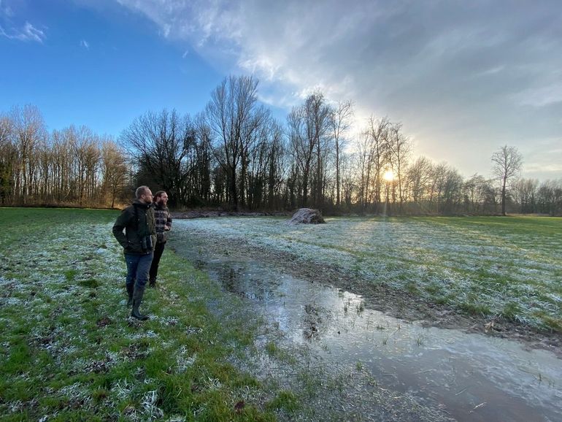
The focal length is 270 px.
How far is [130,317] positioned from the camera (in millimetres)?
4750

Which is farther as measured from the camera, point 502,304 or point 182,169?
point 182,169

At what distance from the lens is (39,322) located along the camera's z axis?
4336 mm

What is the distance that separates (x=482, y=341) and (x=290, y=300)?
3679 millimetres

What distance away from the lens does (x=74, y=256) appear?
28.9 feet

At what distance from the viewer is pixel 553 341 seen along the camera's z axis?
15.9 ft

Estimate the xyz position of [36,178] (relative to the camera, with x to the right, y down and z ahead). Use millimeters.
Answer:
(-40880, -5438, 45562)

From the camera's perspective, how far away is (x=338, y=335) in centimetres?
476

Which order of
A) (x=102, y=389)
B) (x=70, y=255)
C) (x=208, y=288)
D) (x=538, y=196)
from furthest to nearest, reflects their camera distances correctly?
(x=538, y=196), (x=70, y=255), (x=208, y=288), (x=102, y=389)

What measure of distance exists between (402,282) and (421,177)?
49.1 meters

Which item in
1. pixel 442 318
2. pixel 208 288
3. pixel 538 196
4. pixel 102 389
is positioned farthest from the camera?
pixel 538 196

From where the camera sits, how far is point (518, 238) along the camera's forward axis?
1639cm

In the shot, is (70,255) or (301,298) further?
(70,255)

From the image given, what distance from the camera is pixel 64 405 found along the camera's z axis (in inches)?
107

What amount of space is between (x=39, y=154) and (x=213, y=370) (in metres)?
58.0

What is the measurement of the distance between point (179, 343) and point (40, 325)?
2255 mm

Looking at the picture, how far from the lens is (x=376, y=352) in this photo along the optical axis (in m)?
4.22

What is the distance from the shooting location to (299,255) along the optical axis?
442 inches

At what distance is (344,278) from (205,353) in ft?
17.9

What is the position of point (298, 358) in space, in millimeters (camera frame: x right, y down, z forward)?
(249, 2146, 3951)

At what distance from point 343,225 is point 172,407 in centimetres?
2134

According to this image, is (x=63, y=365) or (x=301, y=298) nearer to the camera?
(x=63, y=365)

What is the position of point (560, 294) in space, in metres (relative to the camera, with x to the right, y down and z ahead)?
(6.88, 2.05, 6.68)
